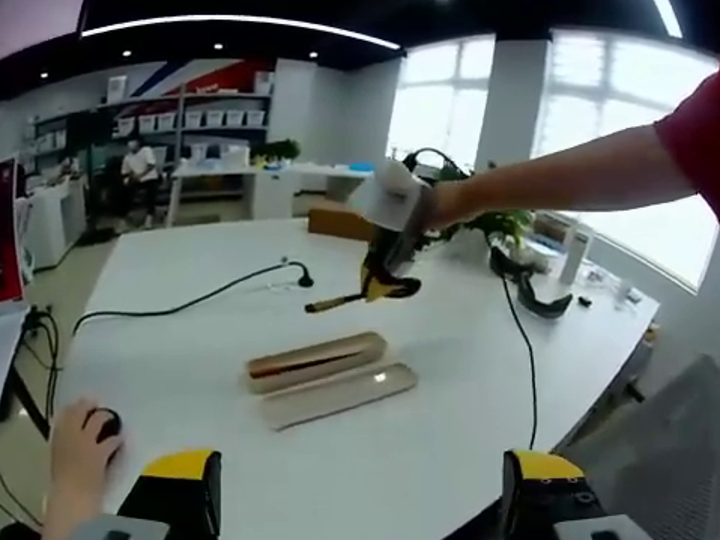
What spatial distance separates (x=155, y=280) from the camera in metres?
0.672

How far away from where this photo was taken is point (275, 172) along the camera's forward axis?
10.366 ft

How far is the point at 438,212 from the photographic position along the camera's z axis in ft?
1.245

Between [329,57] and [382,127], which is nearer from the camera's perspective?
[382,127]

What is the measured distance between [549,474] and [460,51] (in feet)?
14.743

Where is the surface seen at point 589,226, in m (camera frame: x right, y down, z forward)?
(1.894, -0.428, 2.138)

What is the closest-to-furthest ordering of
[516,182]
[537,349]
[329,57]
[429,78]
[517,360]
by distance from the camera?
[516,182] < [517,360] < [537,349] < [429,78] < [329,57]

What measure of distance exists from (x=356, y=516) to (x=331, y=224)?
97.8cm

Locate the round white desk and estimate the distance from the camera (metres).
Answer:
(400,471), 0.321 metres

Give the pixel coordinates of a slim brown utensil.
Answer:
[329, 306]

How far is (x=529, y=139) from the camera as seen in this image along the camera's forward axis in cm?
258.2

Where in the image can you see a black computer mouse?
(107, 424)

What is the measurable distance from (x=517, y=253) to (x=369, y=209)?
0.913m

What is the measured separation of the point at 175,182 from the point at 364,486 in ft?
11.955

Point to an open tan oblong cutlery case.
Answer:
[314, 361]

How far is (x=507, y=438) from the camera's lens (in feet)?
1.239

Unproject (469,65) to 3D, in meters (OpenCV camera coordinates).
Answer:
(1.295, -2.588, 3.198)

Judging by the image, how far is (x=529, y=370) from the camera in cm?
54.0

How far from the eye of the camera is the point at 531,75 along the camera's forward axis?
2.409m

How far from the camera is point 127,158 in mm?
3683

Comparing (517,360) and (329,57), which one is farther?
(329,57)
